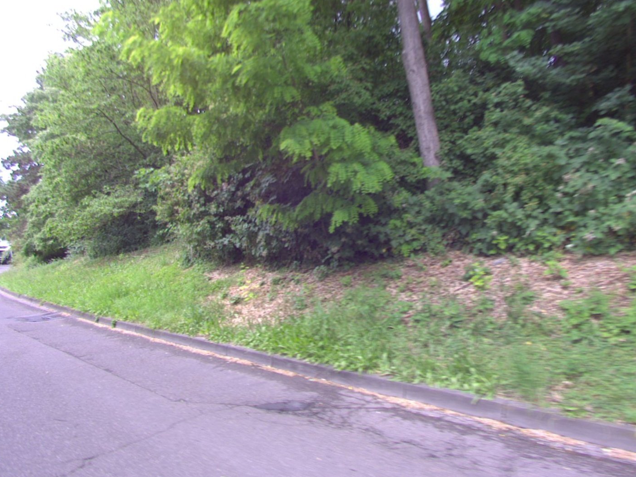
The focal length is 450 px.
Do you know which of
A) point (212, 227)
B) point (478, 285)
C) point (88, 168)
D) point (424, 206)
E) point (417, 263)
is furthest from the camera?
point (88, 168)

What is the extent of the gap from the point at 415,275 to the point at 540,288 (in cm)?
191

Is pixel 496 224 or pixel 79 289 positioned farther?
pixel 79 289

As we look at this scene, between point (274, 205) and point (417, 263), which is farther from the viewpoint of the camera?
point (274, 205)

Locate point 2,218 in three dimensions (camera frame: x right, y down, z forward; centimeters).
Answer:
(-5042, -304, 7236)

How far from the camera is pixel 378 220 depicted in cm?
861

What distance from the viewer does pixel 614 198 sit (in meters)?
6.10

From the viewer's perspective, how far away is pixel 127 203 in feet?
53.3

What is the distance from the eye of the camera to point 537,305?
5408 millimetres

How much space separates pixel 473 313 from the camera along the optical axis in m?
5.66

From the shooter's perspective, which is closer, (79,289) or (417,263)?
(417,263)

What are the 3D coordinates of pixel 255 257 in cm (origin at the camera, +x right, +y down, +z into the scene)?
(-149, 43, 1075)

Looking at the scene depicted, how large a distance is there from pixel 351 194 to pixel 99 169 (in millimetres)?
18079

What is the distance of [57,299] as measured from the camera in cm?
1323

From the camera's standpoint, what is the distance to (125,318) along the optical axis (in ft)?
30.5

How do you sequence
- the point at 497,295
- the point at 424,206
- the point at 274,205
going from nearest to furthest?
the point at 497,295, the point at 424,206, the point at 274,205

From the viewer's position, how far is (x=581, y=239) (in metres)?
6.26

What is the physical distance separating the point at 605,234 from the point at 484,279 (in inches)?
61.0

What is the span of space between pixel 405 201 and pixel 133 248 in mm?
15720

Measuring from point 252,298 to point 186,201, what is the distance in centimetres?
381

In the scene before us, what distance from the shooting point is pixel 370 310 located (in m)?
6.41

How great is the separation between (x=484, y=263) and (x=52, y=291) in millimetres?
14186

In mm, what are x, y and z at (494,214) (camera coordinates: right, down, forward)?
(2762, -364, 7116)
